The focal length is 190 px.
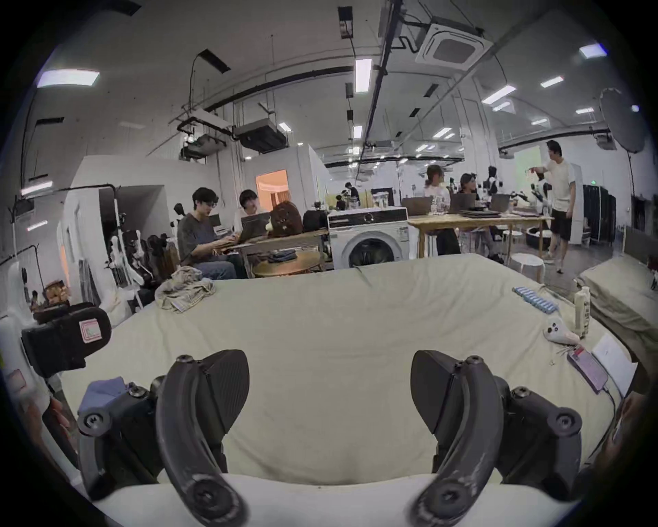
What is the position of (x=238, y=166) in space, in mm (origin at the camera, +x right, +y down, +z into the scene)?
(-2985, -3181, 5469)

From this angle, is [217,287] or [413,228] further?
[413,228]

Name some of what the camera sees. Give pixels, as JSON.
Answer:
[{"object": "blue strip", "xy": [534, 299]}, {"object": "bottle", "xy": [582, 313]}, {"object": "blue shirt", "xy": [104, 387]}, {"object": "phone", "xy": [586, 367]}]

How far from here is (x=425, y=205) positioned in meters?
1.61

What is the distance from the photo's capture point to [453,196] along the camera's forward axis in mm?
1525

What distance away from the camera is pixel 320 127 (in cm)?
644.0

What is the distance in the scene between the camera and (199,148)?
4.16 metres

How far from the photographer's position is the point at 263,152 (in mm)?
5526

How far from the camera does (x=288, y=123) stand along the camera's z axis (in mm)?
6186

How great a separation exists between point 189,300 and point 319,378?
78.9 cm

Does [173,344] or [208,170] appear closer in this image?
[173,344]

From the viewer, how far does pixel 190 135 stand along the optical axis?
11.964ft

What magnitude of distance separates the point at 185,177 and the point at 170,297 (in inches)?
208.54

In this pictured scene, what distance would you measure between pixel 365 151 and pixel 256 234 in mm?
7383

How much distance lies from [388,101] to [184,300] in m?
8.76

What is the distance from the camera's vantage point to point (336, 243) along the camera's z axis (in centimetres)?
142.2

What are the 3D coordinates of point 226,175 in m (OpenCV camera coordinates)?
(-3.282, -2.805, 5.275)

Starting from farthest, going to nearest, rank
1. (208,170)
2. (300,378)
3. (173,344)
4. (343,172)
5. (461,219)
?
(343,172) → (208,170) → (461,219) → (173,344) → (300,378)
